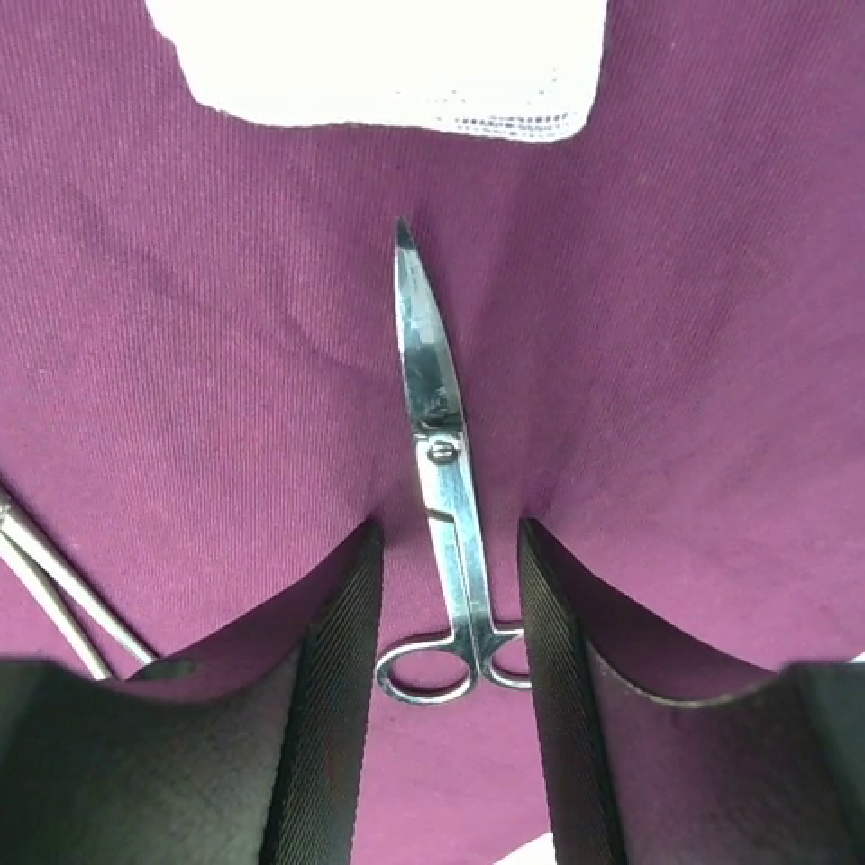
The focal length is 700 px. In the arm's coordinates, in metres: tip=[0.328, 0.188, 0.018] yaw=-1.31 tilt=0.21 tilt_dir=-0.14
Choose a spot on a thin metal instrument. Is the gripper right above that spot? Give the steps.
Thin metal instrument: pixel (474, 638)
Where the gripper would land: (448, 524)
Error right in the image ≈ 0.005 m
Error up in the image ≈ -0.038 m
Image right, in the arm's axes = (cos(yaw), sin(yaw)) = (cos(-1.31), sin(-1.31)) = (0.258, -0.966)
Image up, in the arm's axes = (-sin(yaw), cos(yaw)) = (0.966, 0.258)
Move = error right · image right + error up · image up = 0.005 · (0.258, -0.966) + (-0.038) · (0.966, 0.258) = (-0.035, -0.015) m
Goal = tip + move = (0.328, 0.188) + (-0.035, -0.015) = (0.293, 0.173) m
Length of the move = √((-0.035)² + (-0.015)²) = 0.038 m
Lined up (within 0.02 m)? 0.038 ≥ 0.02, so no
